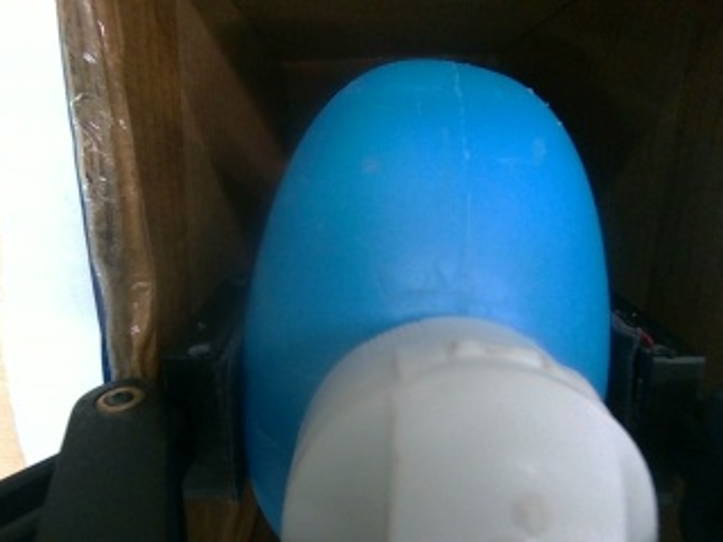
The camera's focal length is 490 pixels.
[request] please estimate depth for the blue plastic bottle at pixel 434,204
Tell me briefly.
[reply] Along the camera's viewing axis, the blue plastic bottle at pixel 434,204 is 6.8 cm out.
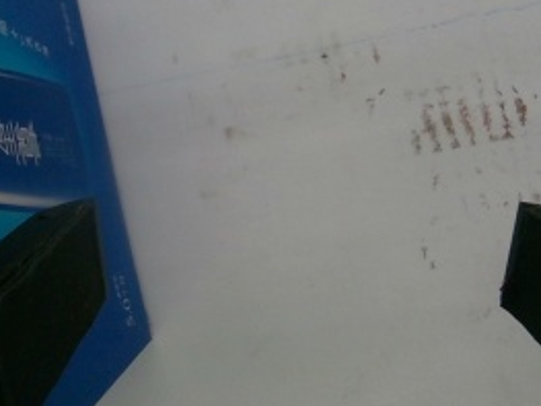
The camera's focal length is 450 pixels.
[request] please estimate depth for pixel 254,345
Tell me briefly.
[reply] Along the camera's viewing axis, pixel 254,345 is 29.3 cm out.
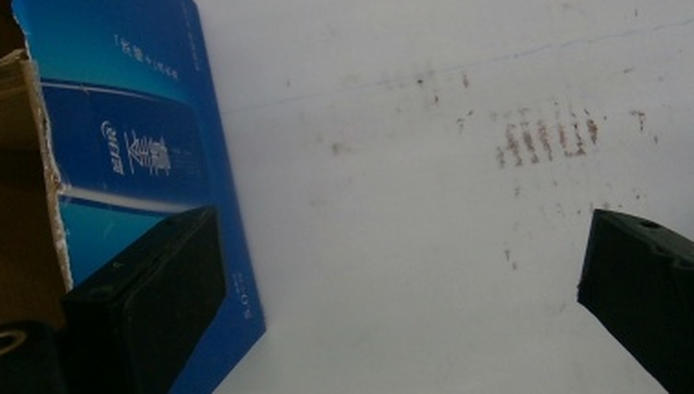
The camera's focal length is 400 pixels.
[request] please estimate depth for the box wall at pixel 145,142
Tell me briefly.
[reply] Along the camera's viewing axis, the box wall at pixel 145,142 is 18.9 cm out.
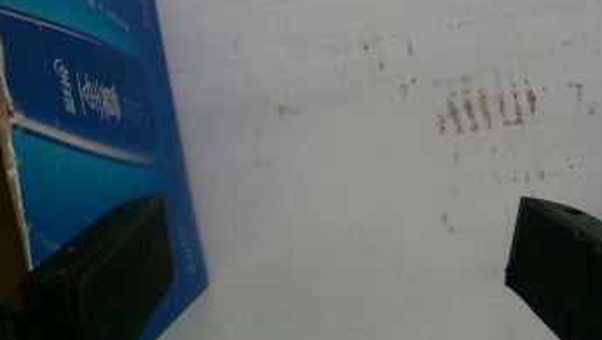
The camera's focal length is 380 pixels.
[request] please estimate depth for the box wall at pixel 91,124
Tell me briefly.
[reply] Along the camera's viewing axis, the box wall at pixel 91,124 is 16.9 cm out.
